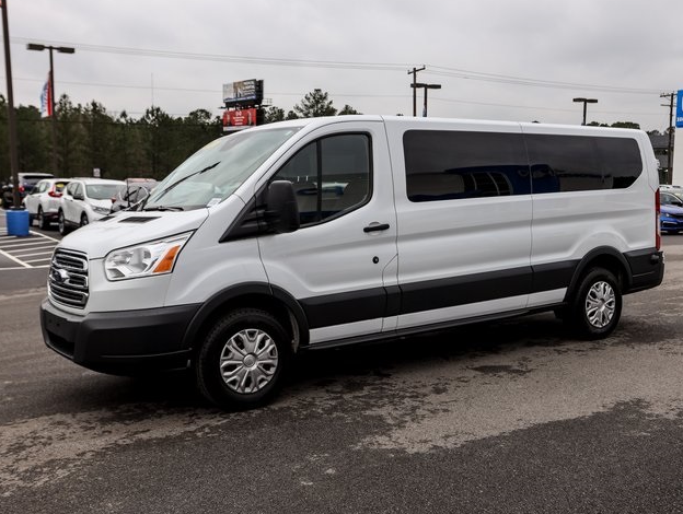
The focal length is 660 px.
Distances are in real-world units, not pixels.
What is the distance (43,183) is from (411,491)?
23.1 m

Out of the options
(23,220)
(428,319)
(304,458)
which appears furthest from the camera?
(23,220)

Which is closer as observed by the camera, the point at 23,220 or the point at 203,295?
the point at 203,295

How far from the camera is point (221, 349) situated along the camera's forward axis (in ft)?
14.8

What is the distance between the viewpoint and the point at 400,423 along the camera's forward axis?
439cm

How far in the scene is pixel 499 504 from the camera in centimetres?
325

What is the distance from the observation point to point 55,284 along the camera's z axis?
474cm

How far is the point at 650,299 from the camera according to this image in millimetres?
9120

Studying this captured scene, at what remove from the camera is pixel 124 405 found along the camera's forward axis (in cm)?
486

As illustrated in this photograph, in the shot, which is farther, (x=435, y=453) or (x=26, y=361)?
(x=26, y=361)

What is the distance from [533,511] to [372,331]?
2.23 meters

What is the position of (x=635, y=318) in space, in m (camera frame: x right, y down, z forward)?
(3.48, 0.73, 7.81)

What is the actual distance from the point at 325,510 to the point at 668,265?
1167cm

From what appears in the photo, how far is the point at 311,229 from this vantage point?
4836mm

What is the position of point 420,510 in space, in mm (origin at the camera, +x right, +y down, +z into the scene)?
(385, 1228, 3200)

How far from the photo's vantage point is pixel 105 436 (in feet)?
13.8

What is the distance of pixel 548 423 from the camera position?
4.35 meters

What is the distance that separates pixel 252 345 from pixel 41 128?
7580cm

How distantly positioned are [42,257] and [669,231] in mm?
19599

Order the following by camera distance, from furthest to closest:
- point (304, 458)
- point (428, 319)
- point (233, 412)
point (428, 319) → point (233, 412) → point (304, 458)

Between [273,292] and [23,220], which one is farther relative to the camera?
[23,220]

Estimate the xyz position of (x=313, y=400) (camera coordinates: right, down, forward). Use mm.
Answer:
(-207, 1066, 4893)

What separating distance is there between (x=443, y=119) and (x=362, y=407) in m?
2.55
